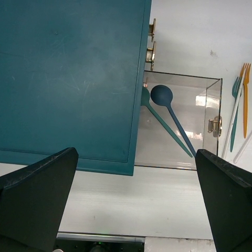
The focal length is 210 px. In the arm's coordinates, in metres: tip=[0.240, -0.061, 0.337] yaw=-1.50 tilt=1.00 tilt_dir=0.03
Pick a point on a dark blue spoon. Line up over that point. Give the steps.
Dark blue spoon: pixel (161, 95)
Going straight down, the gripper lands at: (133, 152)
Gap right in the image ≈ 0.055 m
Gap up in the image ≈ 0.105 m
Image right, in the arm's axes = (cos(yaw), sin(yaw)) = (cos(-1.50), sin(-1.50)) = (0.071, -0.997)
Image up, in the arm's axes = (-sin(yaw), cos(yaw)) = (0.997, 0.071)
Move = gap right × image right + gap up × image up = 0.055 × (0.071, -0.997) + 0.105 × (0.997, 0.071) = (0.109, -0.047) m
Goal = tip + move = (0.240, -0.061) + (0.109, -0.047) = (0.349, -0.108) m
Distance to move = √(0.109² + (-0.047)²) = 0.119 m
Lined up before moving (within 0.02 m)? 0.119 ≥ 0.02, so no
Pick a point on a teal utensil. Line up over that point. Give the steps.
Teal utensil: pixel (168, 129)
Going straight down, the gripper lands at: (133, 152)
Gap right in the image ≈ 0.068 m
Gap up in the image ≈ 0.043 m
Image right, in the arm's axes = (cos(yaw), sin(yaw)) = (cos(-1.50), sin(-1.50)) = (0.071, -0.997)
Image up, in the arm's axes = (-sin(yaw), cos(yaw)) = (0.997, 0.071)
Move = gap right × image right + gap up × image up = 0.068 × (0.071, -0.997) + 0.043 × (0.997, 0.071) = (0.048, -0.065) m
Goal = tip + move = (0.240, -0.061) + (0.048, -0.065) = (0.288, -0.126) m
Distance to move = √(0.048² + (-0.065)²) = 0.081 m
Lined up before moving (within 0.02 m)? 0.081 ≥ 0.02, so no
